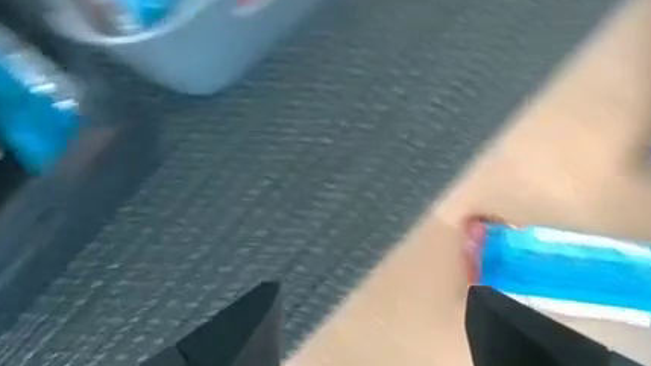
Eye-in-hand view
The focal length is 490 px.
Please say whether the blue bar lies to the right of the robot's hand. yes
